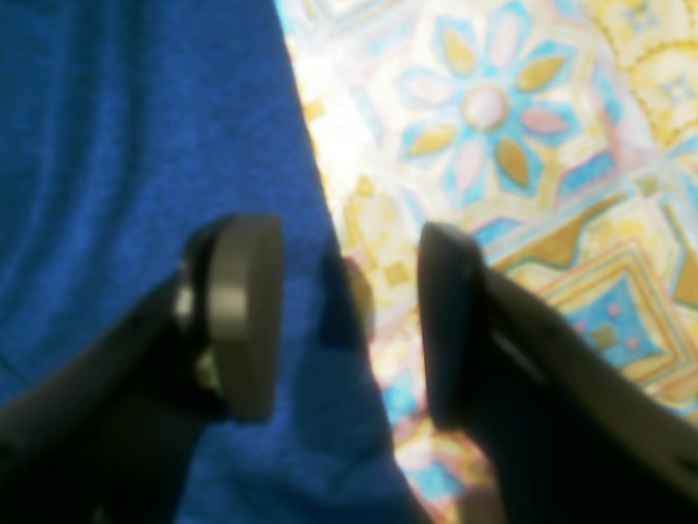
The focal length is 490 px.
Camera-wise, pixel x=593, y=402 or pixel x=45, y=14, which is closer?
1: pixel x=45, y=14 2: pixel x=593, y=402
2: pixel x=593, y=402
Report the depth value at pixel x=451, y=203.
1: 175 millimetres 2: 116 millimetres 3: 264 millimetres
1: 175 millimetres
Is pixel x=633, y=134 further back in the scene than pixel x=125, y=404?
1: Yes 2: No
1: Yes
